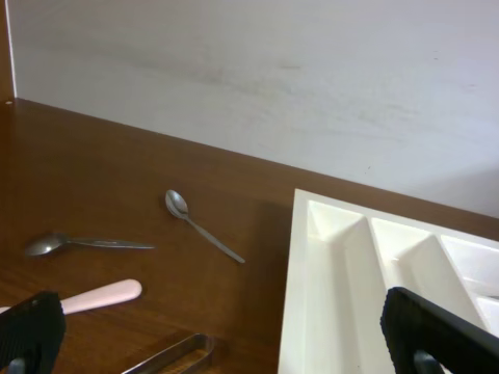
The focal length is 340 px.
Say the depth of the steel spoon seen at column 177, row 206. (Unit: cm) ~43.8 centimetres.
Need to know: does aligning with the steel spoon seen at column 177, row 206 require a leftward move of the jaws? Yes.
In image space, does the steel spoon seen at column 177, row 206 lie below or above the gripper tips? Above.
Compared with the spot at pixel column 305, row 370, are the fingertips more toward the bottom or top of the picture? Top.
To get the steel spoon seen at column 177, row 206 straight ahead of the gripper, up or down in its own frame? Down.
